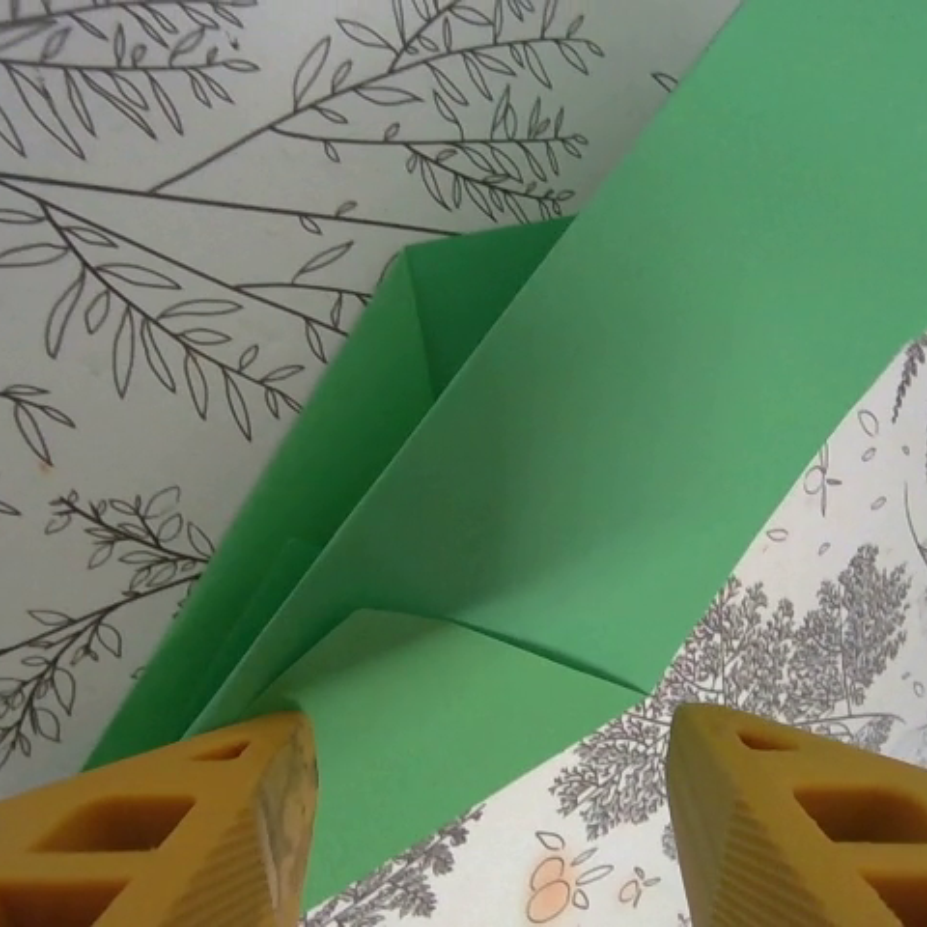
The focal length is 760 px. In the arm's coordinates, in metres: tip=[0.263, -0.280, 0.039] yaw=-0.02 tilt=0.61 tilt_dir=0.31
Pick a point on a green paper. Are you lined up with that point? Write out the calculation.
Green paper: at (431, 713)
Spot straight below the gripper: (406, 668)
Offset right in the picture ≈ 0.004 m
Offset up in the picture ≈ -0.010 m
Picture right, in the arm's axes = (cos(yaw), sin(yaw)) = (cos(-0.02), sin(-0.02)) = (1.000, -0.020)
Picture up, in the arm's axes = (-sin(yaw), cos(yaw)) = (0.020, 1.000)
Move = offset right * picture right + offset up * picture up = 0.004 * (1.000, -0.020) + (-0.010) * (0.020, 1.000) = (0.004, -0.010) m
New position = tip + move = (0.263, -0.280) + (0.004, -0.010) = (0.267, -0.290) m
Distance to move = sqrt(0.004^2 + (-0.010)^2) = 0.011 m
Lined up (within 0.02 m)? 0.011 < 0.02, so yes
